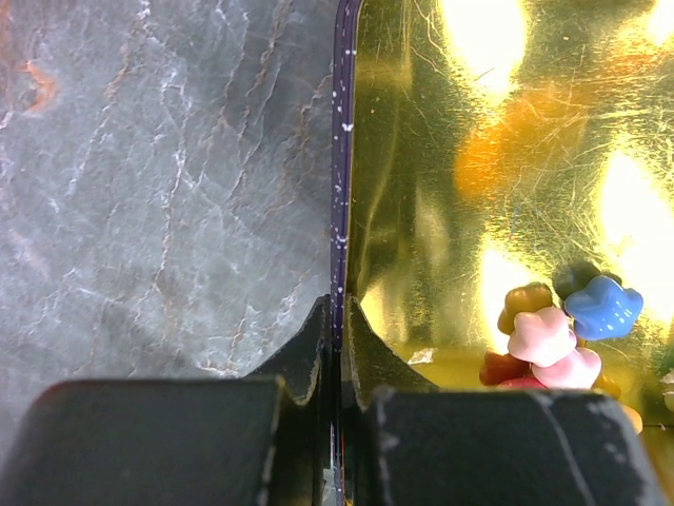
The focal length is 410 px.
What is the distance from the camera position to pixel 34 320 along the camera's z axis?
0.677 feet

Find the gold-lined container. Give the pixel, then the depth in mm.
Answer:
(421, 211), 149 mm

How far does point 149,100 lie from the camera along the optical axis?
0.148 m

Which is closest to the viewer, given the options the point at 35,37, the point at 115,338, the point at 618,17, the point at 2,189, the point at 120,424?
the point at 120,424

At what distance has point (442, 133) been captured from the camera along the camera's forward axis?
0.137 m

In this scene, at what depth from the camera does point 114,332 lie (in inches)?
8.01

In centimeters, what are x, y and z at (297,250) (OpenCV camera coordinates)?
(-1.9, -0.2, 17.0)

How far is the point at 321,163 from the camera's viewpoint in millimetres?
151

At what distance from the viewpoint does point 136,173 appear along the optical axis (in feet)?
0.530

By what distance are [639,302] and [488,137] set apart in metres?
0.082

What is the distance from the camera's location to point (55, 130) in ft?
0.516

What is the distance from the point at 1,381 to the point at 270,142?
21.7 cm

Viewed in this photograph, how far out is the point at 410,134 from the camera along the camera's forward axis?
13.8cm

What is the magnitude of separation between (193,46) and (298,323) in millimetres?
116

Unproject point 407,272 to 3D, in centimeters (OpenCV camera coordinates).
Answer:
(2.5, 0.7, 16.0)

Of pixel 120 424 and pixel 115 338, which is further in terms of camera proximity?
pixel 115 338

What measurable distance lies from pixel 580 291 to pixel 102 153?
7.49 inches

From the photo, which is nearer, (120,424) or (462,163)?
(120,424)
